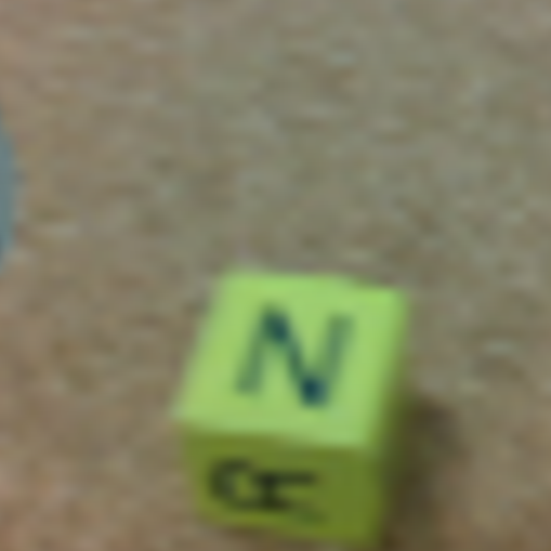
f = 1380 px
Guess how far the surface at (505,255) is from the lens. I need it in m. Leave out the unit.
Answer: 0.300
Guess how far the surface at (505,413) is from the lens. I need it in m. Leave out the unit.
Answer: 0.275
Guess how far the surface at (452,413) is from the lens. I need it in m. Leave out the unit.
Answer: 0.276
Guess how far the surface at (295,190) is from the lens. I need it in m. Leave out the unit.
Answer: 0.317
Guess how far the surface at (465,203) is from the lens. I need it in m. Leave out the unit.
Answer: 0.310
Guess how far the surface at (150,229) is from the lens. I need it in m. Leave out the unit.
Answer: 0.313
